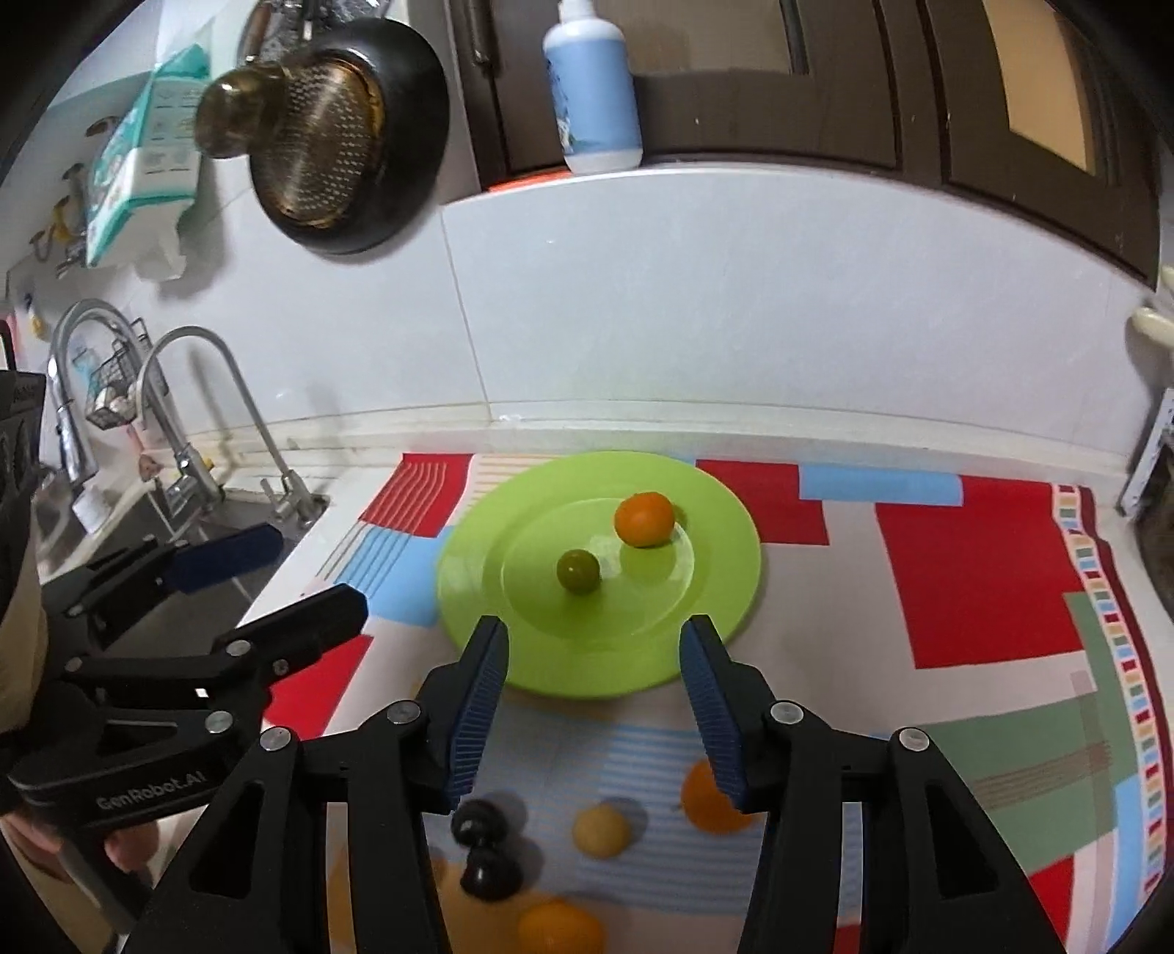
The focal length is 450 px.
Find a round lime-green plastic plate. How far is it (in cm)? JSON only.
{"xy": [609, 641], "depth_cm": 26.1}
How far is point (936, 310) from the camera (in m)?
0.244
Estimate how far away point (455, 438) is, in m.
0.422
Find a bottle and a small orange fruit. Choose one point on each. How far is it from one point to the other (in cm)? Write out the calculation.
Bottle: at (613, 130), depth ≈ 23.7 cm
Small orange fruit: at (646, 518), depth ≈ 29.4 cm
Gap in the image plane ≈ 27.2 cm
Depth gap = 29.4 − 23.7 = 5.7 cm
Straight-line distance = √(gap in the image plane² + depth gap²) = √(27.2² + 5.7²) = 27.8 cm
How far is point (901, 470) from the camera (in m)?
0.319
